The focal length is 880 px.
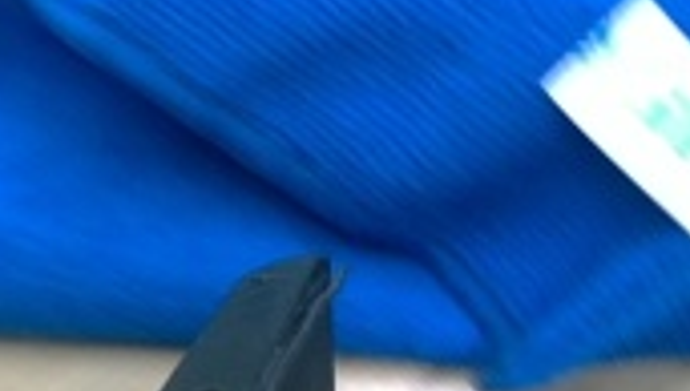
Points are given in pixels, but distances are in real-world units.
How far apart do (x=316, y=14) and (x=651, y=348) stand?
0.281ft

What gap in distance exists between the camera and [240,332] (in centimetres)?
8.5

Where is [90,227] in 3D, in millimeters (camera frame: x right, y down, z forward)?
(-44, 6, 160)

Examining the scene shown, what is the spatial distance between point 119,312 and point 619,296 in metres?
0.084

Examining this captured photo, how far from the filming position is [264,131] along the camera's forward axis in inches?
6.44

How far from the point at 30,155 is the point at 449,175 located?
78 mm

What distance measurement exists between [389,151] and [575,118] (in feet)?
0.113

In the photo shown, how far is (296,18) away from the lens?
0.166 meters

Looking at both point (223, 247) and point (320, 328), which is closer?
point (320, 328)

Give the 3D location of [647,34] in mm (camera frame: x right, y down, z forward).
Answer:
(58, -31, 166)

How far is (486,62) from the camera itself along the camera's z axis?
6.45 inches

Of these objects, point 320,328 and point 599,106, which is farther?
point 599,106

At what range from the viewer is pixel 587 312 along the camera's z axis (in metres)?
0.143

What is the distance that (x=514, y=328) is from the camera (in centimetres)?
14.9

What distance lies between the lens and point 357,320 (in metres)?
0.151

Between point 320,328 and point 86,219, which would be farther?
point 86,219

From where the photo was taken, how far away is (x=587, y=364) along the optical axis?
14.8 cm

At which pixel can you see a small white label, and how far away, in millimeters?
(683, 114), 156 millimeters
